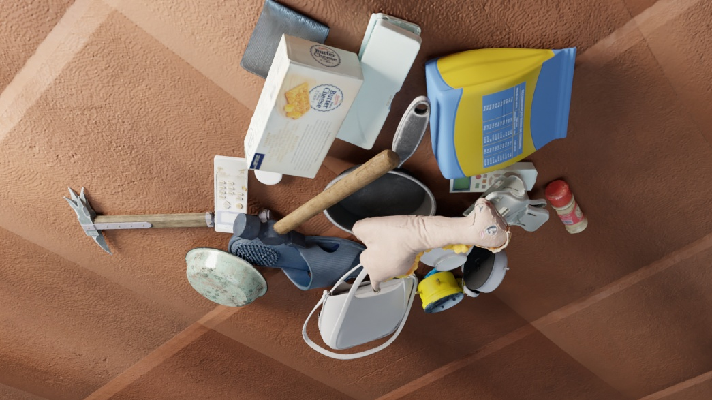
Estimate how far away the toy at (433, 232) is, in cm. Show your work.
Endpoints: (360, 261), (500, 215)
True size: about 24.2 cm
Size in the image = sqrt((500 - 360)^2 + (261 - 215)^2) = 147 px
Focal length: about 630 px
Depth = focal length * true size / size in the image = 630 * 24.2 / 147 = 103.7 cm
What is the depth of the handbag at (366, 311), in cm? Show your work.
Endpoints: (310, 312), (410, 311)
True size: about 18.5 cm
Size in the image = sqrt((410 - 310)^2 + (312 - 311)^2) = 100 px
Depth = focal length * true size / size in the image = 630 * 18.5 / 100 = 116.5 cm
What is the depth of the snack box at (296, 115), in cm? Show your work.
Endpoints: (327, 45), (280, 176)
True size: about 19.4 cm
Size in the image = sqrt((327 - 280)^2 + (176 - 45)^2) = 139 px
Depth = focal length * true size / size in the image = 630 * 19.4 / 139 = 87.9 cm
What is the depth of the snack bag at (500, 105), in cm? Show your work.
Endpoints: (426, 92), (571, 92)
True size: about 20.7 cm
Size in the image = 571 - 426 = 145 px
Depth = focal length * true size / size in the image = 630 * 20.7 / 145 = 89.9 cm
